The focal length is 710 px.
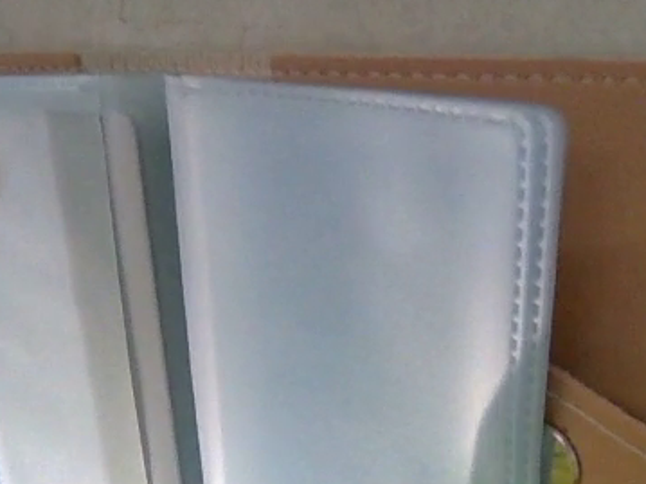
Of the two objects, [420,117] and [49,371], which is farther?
[49,371]

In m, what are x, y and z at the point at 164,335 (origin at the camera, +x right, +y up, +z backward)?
(-0.026, -0.015, -0.119)

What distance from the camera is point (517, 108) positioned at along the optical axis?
2.92 inches

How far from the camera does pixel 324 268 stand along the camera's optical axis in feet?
0.307

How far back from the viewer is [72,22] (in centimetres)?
12.9

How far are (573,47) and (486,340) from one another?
36 millimetres

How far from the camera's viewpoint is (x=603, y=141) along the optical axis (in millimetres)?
79

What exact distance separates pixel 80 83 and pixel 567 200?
0.249 feet

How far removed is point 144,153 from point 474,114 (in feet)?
0.181

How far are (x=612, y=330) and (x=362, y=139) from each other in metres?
0.038

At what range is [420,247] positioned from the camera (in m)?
0.084

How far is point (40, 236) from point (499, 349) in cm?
8.5

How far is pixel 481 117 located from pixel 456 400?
0.035 metres

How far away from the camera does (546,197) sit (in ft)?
0.244

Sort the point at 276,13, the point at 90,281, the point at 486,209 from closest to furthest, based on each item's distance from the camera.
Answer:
the point at 486,209, the point at 276,13, the point at 90,281

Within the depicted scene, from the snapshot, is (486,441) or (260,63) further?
(260,63)

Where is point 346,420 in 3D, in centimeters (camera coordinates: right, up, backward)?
(0.3, -2.5, -9.8)

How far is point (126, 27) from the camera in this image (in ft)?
0.400

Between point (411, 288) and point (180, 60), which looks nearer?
point (411, 288)

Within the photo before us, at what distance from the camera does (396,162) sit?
0.275ft

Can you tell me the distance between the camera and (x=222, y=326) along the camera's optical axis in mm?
108

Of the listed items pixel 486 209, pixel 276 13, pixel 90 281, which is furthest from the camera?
pixel 90 281

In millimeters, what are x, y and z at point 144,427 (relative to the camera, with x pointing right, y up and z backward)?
(-31, -32, -126)
